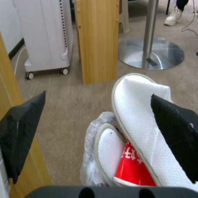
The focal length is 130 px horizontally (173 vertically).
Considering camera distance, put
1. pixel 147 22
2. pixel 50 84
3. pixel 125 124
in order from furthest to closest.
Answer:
pixel 147 22
pixel 50 84
pixel 125 124

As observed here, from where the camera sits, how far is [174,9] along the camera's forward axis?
1.73 meters

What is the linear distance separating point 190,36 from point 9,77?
172.6 centimetres

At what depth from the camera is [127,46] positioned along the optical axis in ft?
4.31

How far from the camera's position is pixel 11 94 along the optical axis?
0.17 meters

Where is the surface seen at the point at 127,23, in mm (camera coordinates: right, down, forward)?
(332, -679, 1620)

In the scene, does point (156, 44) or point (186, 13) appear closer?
point (156, 44)

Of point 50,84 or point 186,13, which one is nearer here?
point 50,84

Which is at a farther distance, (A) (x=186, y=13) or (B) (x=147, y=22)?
(A) (x=186, y=13)

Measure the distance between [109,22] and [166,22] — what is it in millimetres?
1251

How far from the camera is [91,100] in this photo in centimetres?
82.1

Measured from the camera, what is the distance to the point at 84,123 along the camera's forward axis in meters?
0.70

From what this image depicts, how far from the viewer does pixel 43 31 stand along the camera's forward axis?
89.9cm

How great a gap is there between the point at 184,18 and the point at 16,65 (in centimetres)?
213.2

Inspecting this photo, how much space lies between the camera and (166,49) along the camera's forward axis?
122.7 cm

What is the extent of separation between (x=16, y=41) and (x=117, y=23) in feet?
4.36

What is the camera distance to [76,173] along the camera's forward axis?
1.739ft

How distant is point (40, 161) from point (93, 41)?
0.68 m

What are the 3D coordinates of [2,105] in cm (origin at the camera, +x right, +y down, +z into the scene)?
(-13.0, 0.7, 16.9)

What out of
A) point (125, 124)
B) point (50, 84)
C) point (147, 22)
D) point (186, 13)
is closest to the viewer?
point (125, 124)

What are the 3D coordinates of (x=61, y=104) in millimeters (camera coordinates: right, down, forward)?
(-236, 26, 812)

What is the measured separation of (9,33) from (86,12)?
113.6cm

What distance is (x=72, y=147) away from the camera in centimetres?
61.1
